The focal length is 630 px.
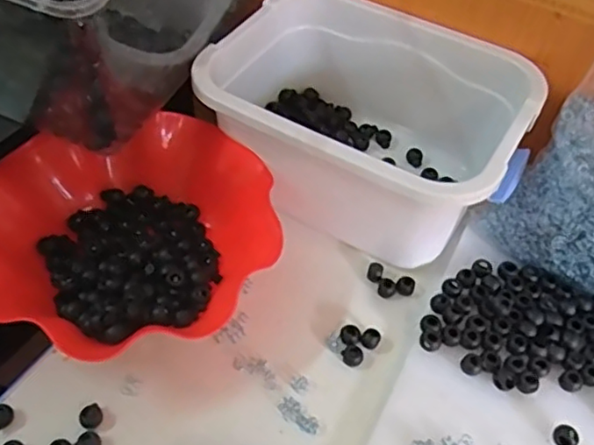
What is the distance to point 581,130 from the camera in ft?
1.59

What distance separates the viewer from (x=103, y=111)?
0.45 meters

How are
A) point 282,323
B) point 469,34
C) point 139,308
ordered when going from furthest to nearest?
1. point 469,34
2. point 282,323
3. point 139,308

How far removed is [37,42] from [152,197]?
0.513 feet

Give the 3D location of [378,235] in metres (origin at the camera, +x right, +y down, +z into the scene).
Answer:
(0.065, 0.010, 0.507)

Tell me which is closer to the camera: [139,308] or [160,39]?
[139,308]

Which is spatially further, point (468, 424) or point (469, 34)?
point (469, 34)

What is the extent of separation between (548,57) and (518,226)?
143 millimetres

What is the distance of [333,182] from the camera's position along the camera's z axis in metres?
0.48

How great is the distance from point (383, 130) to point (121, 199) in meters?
0.26

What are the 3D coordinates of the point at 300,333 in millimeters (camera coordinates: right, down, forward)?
(2, 86, 485)

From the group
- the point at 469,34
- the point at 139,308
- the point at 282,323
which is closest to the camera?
the point at 139,308

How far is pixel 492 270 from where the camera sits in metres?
0.51

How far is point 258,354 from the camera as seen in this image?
46.8cm

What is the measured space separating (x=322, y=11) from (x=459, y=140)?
0.17m

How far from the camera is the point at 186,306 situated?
0.46m

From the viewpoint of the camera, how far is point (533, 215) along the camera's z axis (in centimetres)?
49.4

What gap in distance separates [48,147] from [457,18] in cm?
38.0

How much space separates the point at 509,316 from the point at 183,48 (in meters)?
0.33

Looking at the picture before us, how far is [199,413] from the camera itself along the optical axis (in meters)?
0.44

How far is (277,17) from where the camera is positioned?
0.56 metres

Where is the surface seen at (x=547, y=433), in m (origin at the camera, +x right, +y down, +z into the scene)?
(0.170, 0.143, 0.431)
